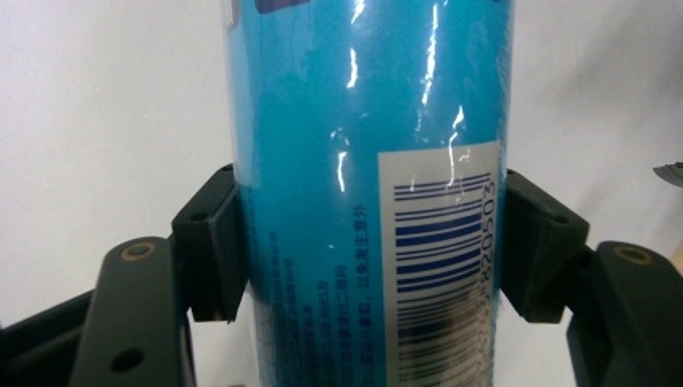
Q: Roughly how far is the point at (x=293, y=347) from the point at (x=145, y=270) in the actual scene (cm)? No need to be exact. Reply in plain English.
A: Measured in 3D, the distance from the point at (x=293, y=347) to the point at (x=145, y=270) is 4 centimetres.
Q: need distance the point at (x=324, y=128) to the point at (x=295, y=255)
Answer in cm. No need to be exact. Reply in plain English.
A: Between the point at (x=324, y=128) and the point at (x=295, y=255), the distance is 3 centimetres.
Q: What depth would a depth sensor at the camera report for the point at (x=253, y=242) (cm)? No need to be exact. Reply in plain English.
A: Relative to the camera, the point at (x=253, y=242) sits at a depth of 8 centimetres.
